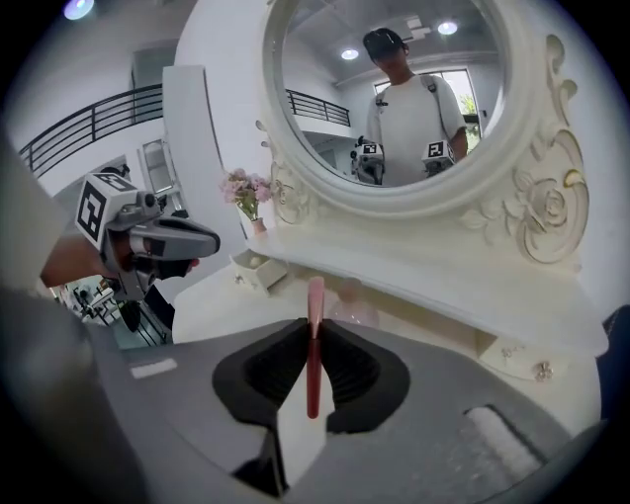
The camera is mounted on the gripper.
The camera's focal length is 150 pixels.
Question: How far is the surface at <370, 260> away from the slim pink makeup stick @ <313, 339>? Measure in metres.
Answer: 0.165 meters

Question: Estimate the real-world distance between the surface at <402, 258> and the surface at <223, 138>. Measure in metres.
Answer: 0.900 meters

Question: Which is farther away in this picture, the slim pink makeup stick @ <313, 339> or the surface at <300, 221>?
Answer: the surface at <300, 221>

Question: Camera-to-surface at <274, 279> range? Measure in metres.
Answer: 0.353 meters

